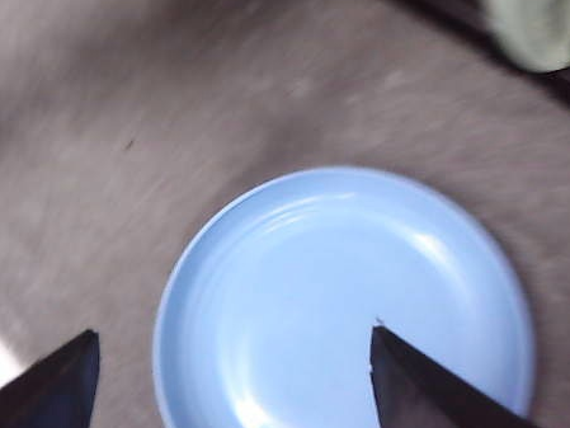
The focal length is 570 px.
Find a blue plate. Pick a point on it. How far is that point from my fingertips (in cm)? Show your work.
Where the fingertips would meet: at (236, 347), depth ≈ 12.3 cm
Blue plate: at (277, 295), depth ≈ 34.2 cm
Ahead = object depth − fingertip depth = 34.2 − 12.3 = 21.9 cm
Right of the fingertips ≈ 2.6 cm
Down from the fingertips ≈ 2.1 cm
Total distance = √(ahead² + right² + down²) = √(21.9² + 2.6² + 2.1²) = 22.2 cm
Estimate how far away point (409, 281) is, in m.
0.325
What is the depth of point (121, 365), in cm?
35.7
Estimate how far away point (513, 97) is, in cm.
36.1
